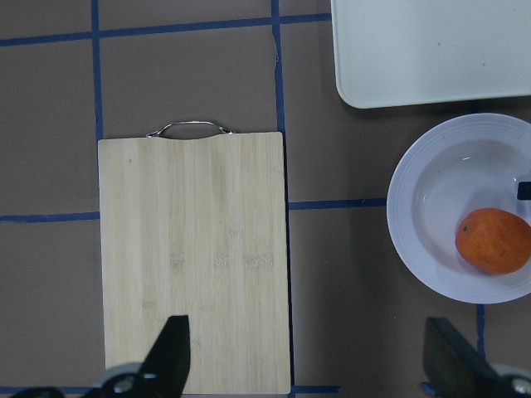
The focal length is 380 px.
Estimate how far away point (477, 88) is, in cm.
47.6
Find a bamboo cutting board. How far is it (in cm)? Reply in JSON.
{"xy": [190, 257], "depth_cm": 50.4}
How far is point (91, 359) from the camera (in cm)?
52.2
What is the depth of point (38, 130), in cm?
52.2
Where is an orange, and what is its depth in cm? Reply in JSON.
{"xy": [495, 241], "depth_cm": 44.1}
